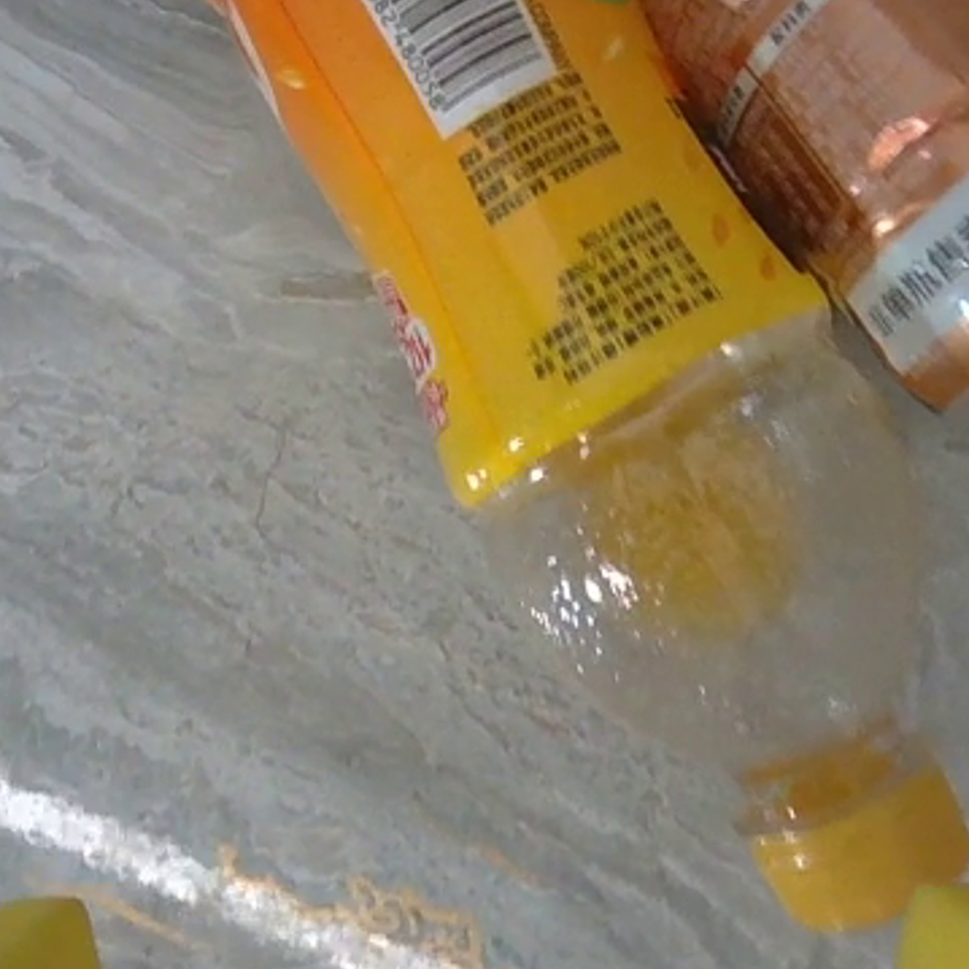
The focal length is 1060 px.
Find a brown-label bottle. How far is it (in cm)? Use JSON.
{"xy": [916, 114], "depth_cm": 13.4}
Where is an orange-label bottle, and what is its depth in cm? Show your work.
Location: (524, 203)
Endpoints: (324, 195), (648, 27)
Size in pixels = √((648 − 324)² + (195 − 27)²) = 365 px
Physical size ≈ 5.2 cm
Distance from the camera = focal length × physical size ÷ size in pixels = 1060 × 5.2 ÷ 365 = 15.1 cm
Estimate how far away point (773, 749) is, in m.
0.15
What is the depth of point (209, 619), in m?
0.20
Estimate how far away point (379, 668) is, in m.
0.20
